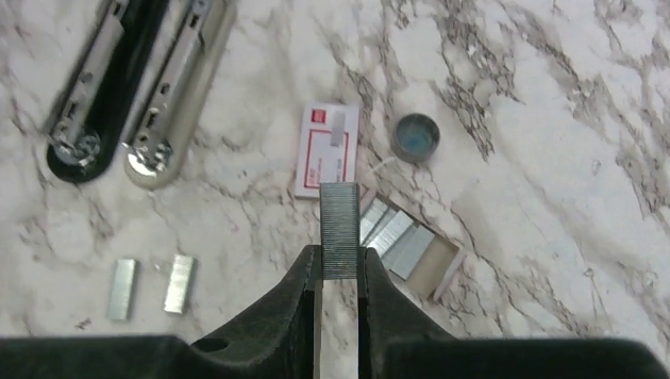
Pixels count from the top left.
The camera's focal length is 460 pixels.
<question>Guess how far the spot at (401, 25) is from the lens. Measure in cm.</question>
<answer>roughly 36.0 cm</answer>
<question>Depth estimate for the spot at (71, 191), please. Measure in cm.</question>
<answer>roughly 31.3 cm</answer>
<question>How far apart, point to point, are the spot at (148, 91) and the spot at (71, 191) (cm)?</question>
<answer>roughly 8.3 cm</answer>
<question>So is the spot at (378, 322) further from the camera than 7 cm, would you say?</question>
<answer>yes</answer>
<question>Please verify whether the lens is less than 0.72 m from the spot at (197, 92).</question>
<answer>yes</answer>
